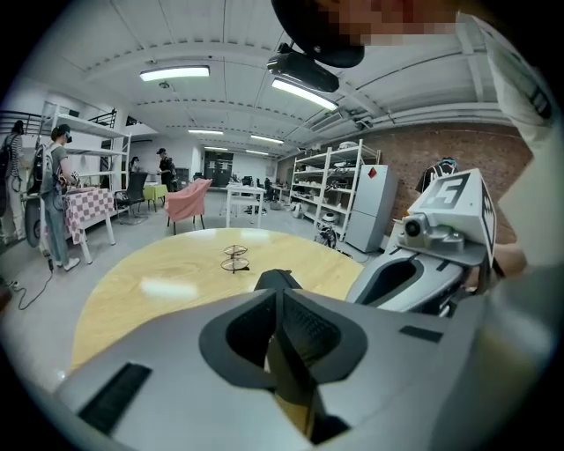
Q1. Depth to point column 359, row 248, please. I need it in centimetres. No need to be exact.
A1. 217 cm

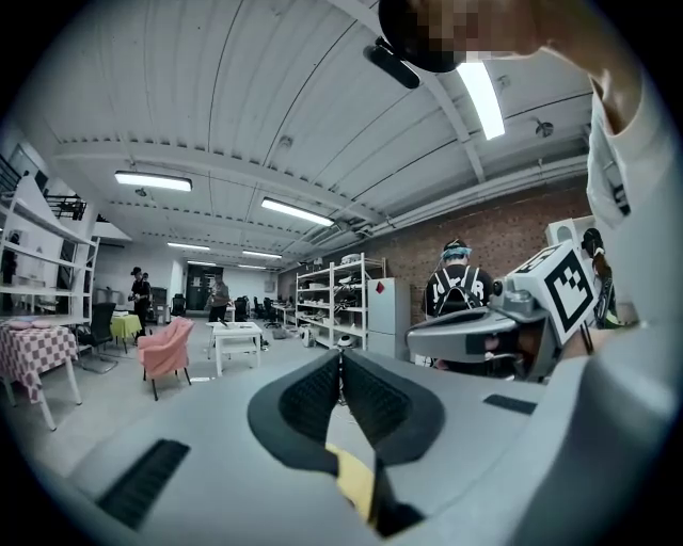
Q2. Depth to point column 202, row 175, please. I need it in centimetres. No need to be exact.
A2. 165 cm

